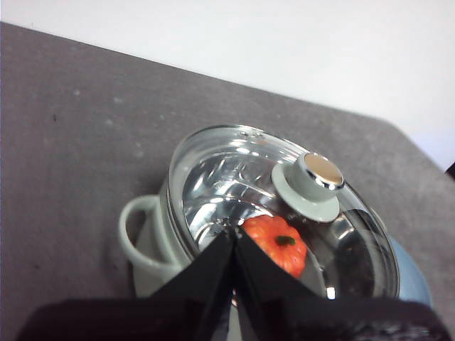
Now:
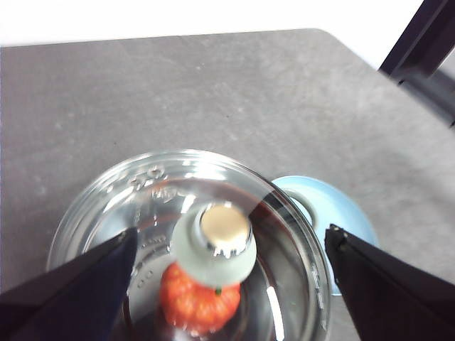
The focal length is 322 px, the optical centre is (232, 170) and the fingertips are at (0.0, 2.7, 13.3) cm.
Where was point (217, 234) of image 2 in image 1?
[316, 170]
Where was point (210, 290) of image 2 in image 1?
[285, 240]
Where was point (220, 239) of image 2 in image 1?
[318, 174]
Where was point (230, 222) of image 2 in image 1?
[327, 167]
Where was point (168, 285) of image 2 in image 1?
[245, 230]
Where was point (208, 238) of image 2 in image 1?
[310, 169]
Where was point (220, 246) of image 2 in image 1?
[319, 178]
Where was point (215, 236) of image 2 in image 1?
[315, 171]
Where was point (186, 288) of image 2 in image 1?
[261, 235]
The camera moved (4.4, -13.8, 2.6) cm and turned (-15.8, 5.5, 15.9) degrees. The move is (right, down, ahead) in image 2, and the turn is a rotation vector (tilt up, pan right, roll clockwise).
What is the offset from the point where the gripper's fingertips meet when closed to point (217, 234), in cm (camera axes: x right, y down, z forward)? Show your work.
Match in image 1: (316, 170)
Lens distortion: small
With the camera's turn undone = (316, 170) rotated by (15.8, -5.5, -15.9) degrees = (271, 61)
Disparity in y = 61 − 234 = -173 px
Pixels from centre = 61 − 170 = -109 px
Depth = (focal length × move down − pixels from centre × move ahead) / disparity = (322 × (-13.8) − (-109) × 2.6) / (-173) = (-4443.6 − (-283.4)) / (-173) = -4160.2 / (-173) = 24.0 cm
Right of the camera = (x − centre x) × depth / focal length = (217 − 232) × 24.0 / 322 = -1.1 cm
Down from the camera = (y − centre y) × depth / focal length = (234 − 170) × 24.0 / 322 = 4.8 cm
Offset = (right, down, depth) − fingertips = (-1.1, 4.8, 24.0) − (0.0, 2.7, 13.3) = (-1.1, 2.1, 10.7) cm
If I closed now, would that point be between the fingertips? no
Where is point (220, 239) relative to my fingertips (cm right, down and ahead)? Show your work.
Match in image 1: (318, 174)
Lens distortion: small
With the camera's turn undone = (318, 174) rotated by (15.8, -5.5, -15.9) degrees = (274, 65)
Disparity in y = 65 − 239 = -174 px
Pixels from centre = 65 − 170 = -105 px
Depth = (focal length × move down − pixels from centre × move ahead) / disparity = (322 × (-13.8) − (-105) × 2.6) / (-174) = (-4443.6 − (-273)) / (-174) = -4170.6 / (-174) = 24.0 cm
Right of the camera = (x − centre x) × depth / focal length = (220 − 232) × 24.0 / 322 = -0.9 cm
Down from the camera = (y − centre y) × depth / focal length = (239 − 170) × 24.0 / 322 = 5.1 cm
Offset = (right, down, depth) − fingertips = (-0.9, 5.1, 24.0) − (0.0, 2.7, 13.3) = (-0.9, 2.4, 10.7) cm
If I closed now, would that point be between the fingertips? no
